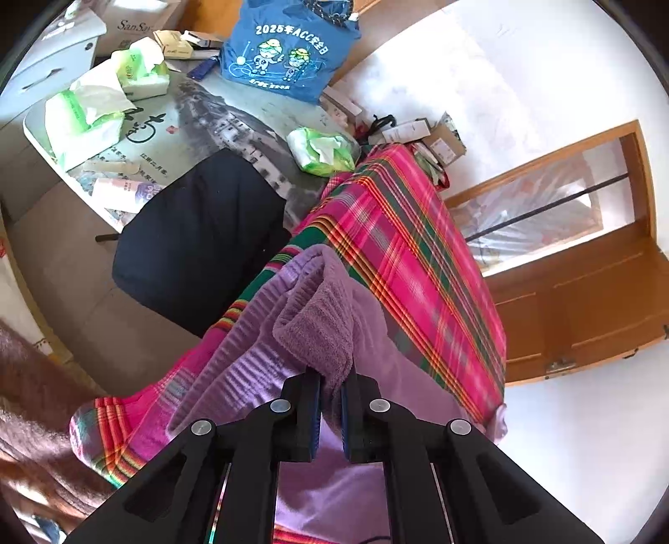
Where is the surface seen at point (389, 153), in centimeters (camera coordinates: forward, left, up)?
(47.5, -11.6, 27.8)

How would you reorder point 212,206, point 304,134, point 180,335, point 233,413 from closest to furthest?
point 233,413 < point 212,206 < point 304,134 < point 180,335

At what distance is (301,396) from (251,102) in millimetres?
557

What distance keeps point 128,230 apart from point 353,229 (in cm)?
26.8

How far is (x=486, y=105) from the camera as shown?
0.892 metres

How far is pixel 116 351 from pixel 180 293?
2.042 ft

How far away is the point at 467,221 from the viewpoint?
164.7 centimetres

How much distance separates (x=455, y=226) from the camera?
0.621 meters

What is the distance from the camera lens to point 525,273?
1540 mm

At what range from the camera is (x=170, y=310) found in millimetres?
243

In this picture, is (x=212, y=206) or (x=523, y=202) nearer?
(x=212, y=206)

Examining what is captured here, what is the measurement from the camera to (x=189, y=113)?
1.021 ft

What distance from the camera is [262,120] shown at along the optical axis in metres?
0.421

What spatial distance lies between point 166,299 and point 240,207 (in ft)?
0.483

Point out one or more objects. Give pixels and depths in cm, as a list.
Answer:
- table (234, 121): 37.4 cm

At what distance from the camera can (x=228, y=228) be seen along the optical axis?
0.292 meters

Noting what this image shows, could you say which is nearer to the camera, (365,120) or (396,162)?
(396,162)

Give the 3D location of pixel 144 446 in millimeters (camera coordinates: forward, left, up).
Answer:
(111, 125, -104)
